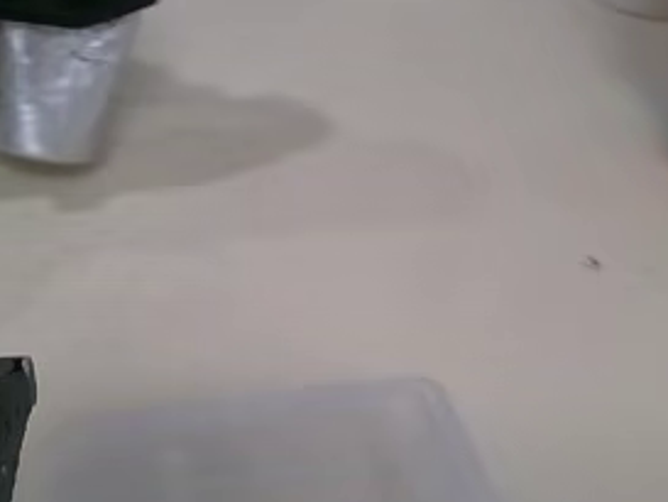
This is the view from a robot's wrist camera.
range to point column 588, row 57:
20.0 inches
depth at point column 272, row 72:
18.1 inches
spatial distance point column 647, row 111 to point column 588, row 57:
2.2 inches
